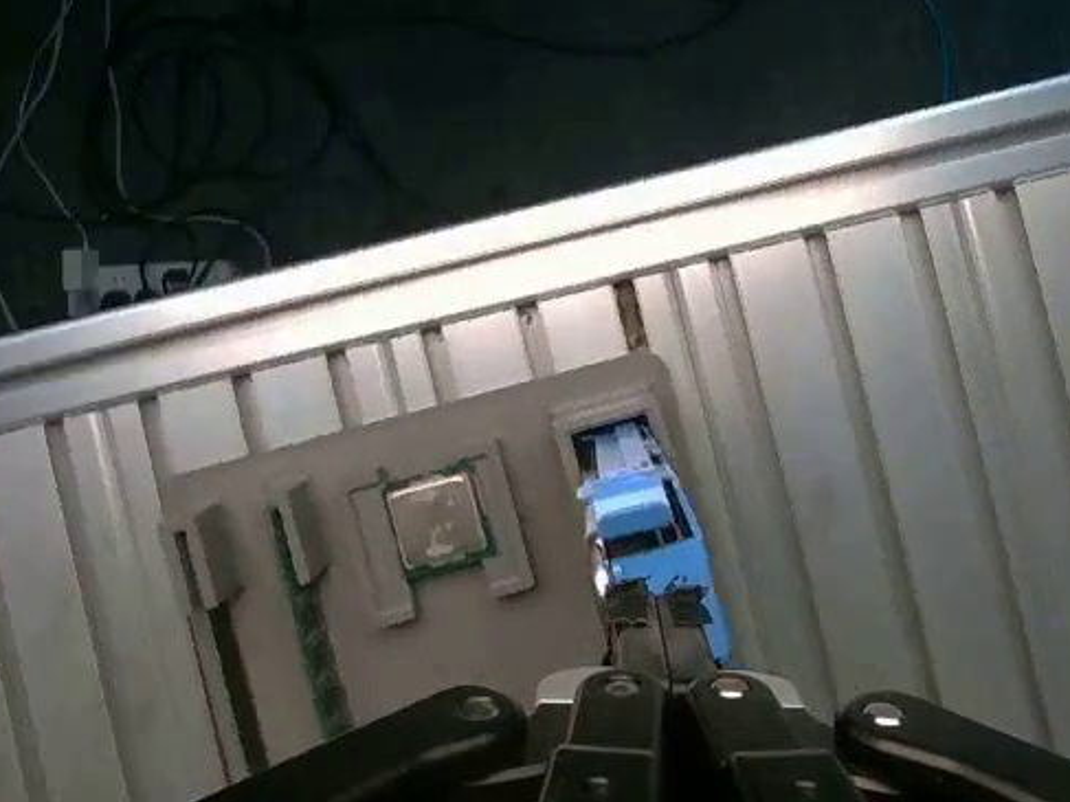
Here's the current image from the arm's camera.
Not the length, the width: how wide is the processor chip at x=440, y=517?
About 3.3 cm.

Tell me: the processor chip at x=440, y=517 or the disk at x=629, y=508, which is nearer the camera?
The disk.

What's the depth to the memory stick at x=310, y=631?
About 32.5 cm.

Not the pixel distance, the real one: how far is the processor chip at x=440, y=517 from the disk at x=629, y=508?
About 15.9 cm.

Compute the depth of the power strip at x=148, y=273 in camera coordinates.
About 118.3 cm.

